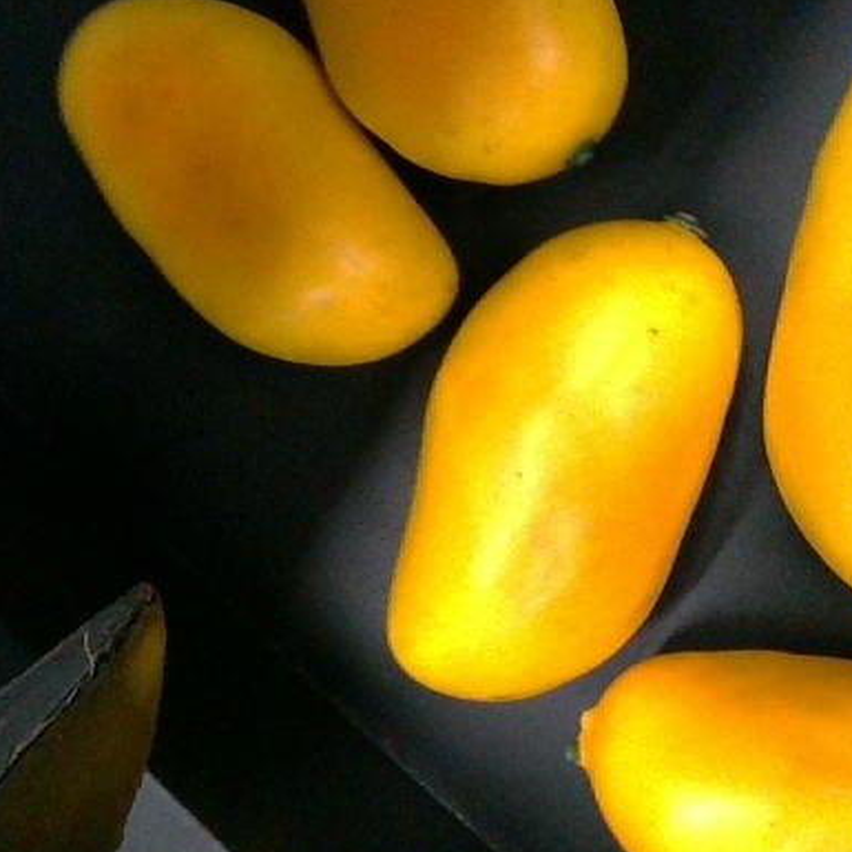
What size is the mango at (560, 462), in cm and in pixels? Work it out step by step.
Real span ≈ 11.1 cm
Edges: (487, 700), (635, 220)
Span in the image = sqrt((635 - 487)^2 + (700 - 220)^2) = 502 px
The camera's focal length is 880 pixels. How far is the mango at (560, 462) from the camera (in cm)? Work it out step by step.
Distance from the camera = focal length * real span / span in the image = 880 * 11.1 / 502 = 19.5 cm
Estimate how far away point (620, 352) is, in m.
0.175
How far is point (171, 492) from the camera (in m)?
0.267
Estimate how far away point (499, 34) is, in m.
0.180
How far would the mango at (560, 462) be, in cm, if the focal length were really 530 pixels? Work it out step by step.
Distance from the camera = focal length * real span / span in the image = 530 * 11.1 / 502 = 11.7 cm
